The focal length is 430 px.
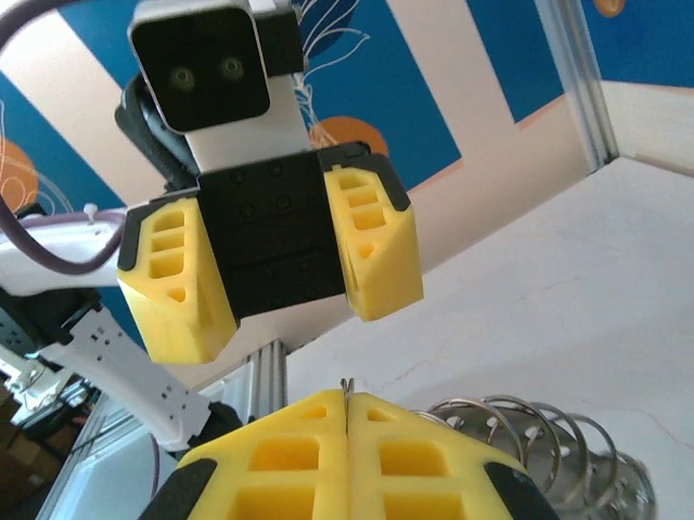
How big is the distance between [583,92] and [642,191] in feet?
0.68

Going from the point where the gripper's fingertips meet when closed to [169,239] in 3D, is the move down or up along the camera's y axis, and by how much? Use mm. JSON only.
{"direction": "up", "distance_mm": 40}

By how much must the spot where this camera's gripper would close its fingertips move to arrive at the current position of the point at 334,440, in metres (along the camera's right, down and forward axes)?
(-0.003, -0.004, -0.024)

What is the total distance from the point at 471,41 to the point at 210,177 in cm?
66.2

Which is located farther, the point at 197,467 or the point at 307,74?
the point at 307,74

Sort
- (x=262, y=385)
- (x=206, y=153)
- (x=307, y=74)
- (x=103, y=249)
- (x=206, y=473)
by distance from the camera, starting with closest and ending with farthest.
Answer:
(x=206, y=473)
(x=206, y=153)
(x=103, y=249)
(x=307, y=74)
(x=262, y=385)

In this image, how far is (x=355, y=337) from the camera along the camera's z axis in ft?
2.46

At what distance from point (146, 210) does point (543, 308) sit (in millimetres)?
549

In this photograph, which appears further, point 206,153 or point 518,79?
point 518,79

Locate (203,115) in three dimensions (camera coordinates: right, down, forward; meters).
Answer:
(-0.055, -0.056, 0.164)

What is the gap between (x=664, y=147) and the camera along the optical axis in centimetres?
65.9

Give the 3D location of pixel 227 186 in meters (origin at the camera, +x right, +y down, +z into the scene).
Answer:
(-0.048, -0.030, 0.173)

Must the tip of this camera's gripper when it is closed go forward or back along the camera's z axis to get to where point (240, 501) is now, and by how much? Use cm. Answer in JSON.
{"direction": "back", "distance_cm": 3.6}

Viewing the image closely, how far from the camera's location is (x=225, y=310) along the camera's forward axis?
16.4 cm

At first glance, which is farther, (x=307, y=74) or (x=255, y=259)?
(x=307, y=74)

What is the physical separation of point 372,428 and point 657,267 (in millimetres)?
598

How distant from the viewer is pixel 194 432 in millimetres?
515

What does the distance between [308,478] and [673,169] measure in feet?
2.68

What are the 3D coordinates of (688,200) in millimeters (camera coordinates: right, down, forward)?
(475, -82, 584)

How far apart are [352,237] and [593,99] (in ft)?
2.59

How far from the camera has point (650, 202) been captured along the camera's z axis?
0.62 metres

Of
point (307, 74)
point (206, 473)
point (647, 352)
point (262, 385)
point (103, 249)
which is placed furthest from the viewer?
point (262, 385)

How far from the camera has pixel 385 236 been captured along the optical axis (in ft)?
0.43

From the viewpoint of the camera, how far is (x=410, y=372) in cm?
61.5

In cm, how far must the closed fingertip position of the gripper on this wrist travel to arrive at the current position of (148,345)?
7.1

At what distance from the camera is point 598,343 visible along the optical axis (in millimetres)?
492

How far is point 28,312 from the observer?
39.6cm
